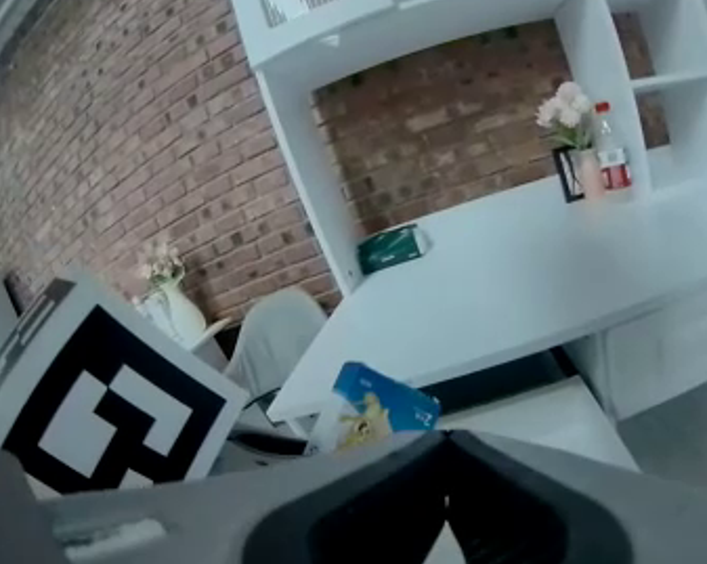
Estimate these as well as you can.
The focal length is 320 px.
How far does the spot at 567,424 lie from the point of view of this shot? 0.351 m
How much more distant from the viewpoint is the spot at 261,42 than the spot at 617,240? 0.180 m
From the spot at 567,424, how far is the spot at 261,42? 0.871 m
